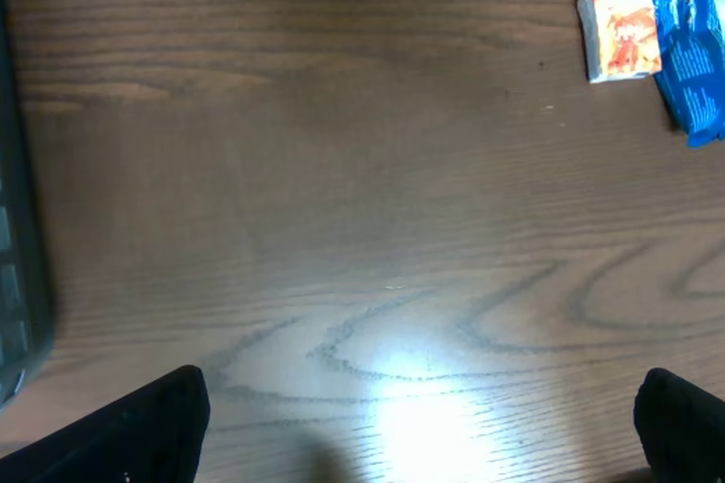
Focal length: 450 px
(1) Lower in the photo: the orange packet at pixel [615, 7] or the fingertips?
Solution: the fingertips
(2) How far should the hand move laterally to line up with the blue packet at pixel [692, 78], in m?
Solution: right 0.224m
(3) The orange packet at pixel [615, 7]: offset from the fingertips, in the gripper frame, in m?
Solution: right 0.155m, up 0.077m and forward 0.324m
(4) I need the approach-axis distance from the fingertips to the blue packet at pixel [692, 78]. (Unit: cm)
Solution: 31.5cm
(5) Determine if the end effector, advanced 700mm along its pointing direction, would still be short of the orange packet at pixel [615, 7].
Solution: no
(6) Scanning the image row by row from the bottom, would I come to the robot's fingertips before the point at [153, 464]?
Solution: no
